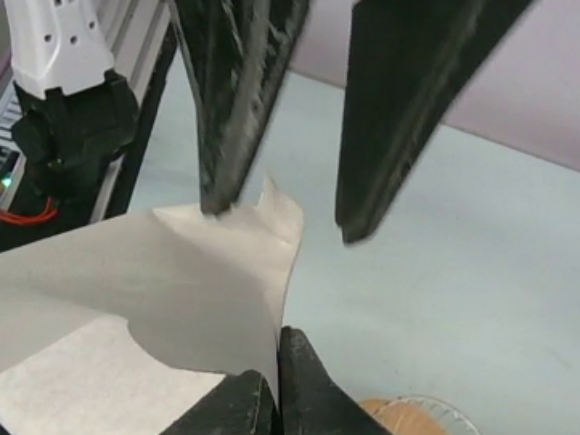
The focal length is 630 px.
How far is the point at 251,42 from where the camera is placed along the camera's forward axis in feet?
0.45

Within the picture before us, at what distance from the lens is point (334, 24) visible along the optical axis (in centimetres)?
79.8

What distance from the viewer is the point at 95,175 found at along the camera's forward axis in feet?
1.90

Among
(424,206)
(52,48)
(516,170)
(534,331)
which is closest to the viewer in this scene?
(52,48)

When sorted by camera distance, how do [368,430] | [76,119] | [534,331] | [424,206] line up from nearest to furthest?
[368,430]
[76,119]
[534,331]
[424,206]

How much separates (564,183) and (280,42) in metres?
0.81

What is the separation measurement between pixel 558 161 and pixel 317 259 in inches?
18.99

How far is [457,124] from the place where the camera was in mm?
913

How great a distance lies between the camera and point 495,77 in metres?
0.84

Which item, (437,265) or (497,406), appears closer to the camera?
(497,406)

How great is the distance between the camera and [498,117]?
0.89m

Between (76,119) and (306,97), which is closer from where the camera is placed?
(76,119)

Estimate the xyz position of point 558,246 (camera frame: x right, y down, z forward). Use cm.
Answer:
(33.3, 3.7, 78.1)

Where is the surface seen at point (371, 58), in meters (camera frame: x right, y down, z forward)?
(0.022, -0.043, 0.174)

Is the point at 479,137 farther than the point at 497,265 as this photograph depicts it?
Yes

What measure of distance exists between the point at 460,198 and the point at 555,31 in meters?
0.23

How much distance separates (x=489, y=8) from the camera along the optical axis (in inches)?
5.85

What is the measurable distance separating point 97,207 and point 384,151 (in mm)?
481

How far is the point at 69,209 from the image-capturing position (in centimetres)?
58.4

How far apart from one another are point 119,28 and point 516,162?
1.726 ft

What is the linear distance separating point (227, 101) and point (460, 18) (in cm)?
5.7

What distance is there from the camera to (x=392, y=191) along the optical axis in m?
0.17

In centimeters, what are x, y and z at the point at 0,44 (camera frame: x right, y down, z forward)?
(-30.4, -18.2, 67.1)
